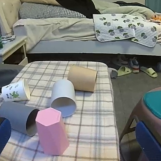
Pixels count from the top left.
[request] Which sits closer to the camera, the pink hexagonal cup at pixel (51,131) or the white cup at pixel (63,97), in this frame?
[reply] pink hexagonal cup
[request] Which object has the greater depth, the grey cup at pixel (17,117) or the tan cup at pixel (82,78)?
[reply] tan cup
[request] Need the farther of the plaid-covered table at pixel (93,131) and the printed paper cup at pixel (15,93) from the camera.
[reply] printed paper cup
